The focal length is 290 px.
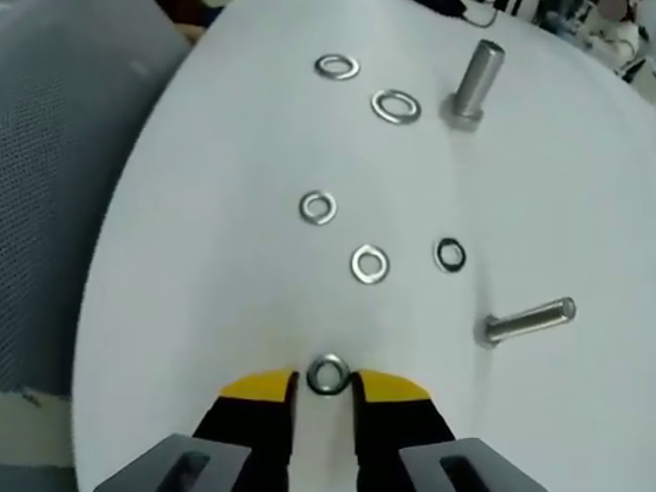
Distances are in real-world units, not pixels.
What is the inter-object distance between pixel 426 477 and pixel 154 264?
155mm

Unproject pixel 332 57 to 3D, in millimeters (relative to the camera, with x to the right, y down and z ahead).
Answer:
(5, -158, 210)

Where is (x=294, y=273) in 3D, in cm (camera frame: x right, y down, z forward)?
(-1.6, 1.3, 14.2)

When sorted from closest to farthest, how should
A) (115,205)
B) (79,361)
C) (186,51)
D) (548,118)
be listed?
(79,361) → (115,205) → (548,118) → (186,51)

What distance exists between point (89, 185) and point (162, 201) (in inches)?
3.71

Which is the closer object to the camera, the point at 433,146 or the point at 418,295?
the point at 418,295

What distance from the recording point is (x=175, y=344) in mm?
126

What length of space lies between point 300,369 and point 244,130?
0.147 meters

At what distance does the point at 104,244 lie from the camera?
144 millimetres

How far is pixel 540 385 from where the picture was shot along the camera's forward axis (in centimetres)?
12.1

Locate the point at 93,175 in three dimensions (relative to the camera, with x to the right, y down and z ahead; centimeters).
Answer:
(-18.7, -5.7, 17.6)

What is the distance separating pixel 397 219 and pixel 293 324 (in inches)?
3.02

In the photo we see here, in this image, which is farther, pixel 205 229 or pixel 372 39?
pixel 372 39

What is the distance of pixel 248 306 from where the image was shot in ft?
0.442

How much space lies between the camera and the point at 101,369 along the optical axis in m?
0.116

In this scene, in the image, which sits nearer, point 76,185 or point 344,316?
point 344,316

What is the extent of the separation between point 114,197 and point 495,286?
24.0cm

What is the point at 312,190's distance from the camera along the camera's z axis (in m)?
0.160

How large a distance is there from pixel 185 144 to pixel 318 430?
0.609 ft

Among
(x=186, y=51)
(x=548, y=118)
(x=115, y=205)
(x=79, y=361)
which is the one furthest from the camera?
(x=186, y=51)

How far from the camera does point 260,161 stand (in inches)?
6.56

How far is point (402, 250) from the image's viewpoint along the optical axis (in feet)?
0.486

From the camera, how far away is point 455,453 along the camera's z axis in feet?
0.171
